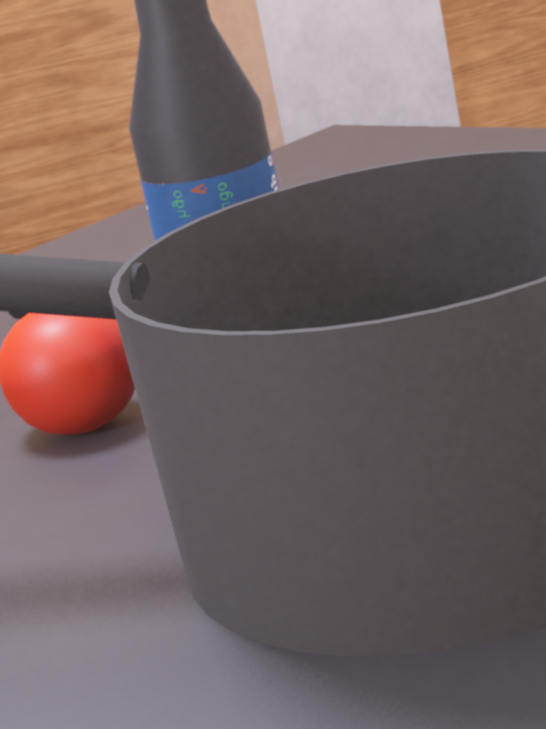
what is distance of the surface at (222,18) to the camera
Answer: about 2.904 m
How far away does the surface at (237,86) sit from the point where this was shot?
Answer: about 0.751 m
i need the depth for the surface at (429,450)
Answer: about 0.536 m
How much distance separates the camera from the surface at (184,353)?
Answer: about 0.555 m
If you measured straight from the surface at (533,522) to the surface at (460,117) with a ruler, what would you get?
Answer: about 2.941 m
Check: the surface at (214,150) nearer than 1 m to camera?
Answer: yes
